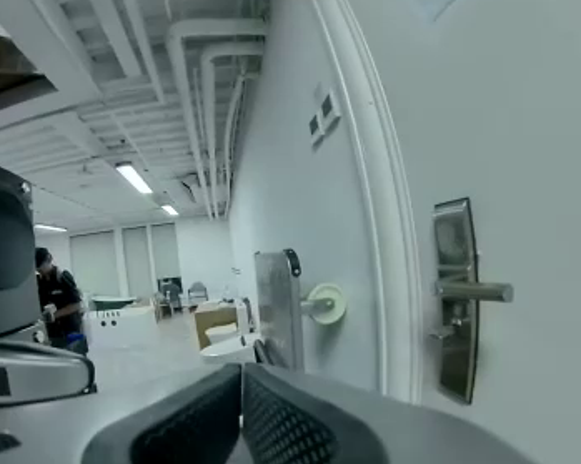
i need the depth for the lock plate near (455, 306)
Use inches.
15.0 inches
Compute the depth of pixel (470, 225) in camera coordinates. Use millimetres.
355 millimetres
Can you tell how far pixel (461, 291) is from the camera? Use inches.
14.3 inches
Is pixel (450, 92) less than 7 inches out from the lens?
no
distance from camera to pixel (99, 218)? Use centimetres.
321.1 centimetres
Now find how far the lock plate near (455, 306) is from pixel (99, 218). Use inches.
169.4 inches
